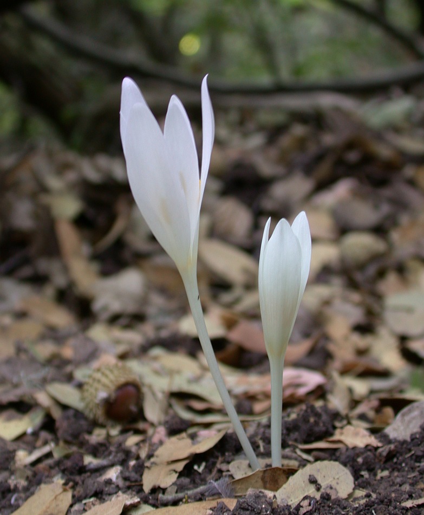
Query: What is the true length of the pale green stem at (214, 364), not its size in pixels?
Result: I'd say 0.057 m.
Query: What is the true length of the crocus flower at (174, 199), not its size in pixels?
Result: I'd say 0.105 m.
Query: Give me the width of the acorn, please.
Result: The acorn: about 0.021 m.
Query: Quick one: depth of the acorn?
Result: 0.272 m or so.
